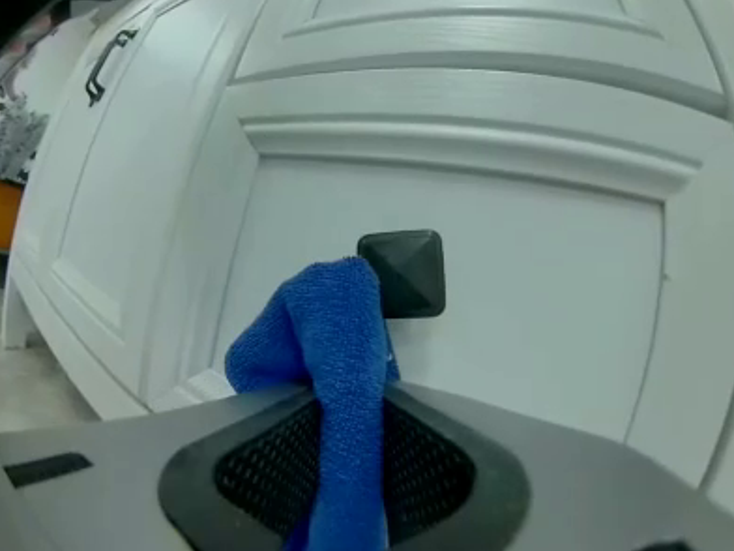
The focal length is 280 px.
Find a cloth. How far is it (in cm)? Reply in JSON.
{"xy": [326, 377], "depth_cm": 8.7}
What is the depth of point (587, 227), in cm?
9.1
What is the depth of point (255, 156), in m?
0.15
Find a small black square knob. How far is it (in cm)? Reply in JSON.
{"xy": [405, 272], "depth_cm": 9.4}
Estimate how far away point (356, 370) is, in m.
0.09
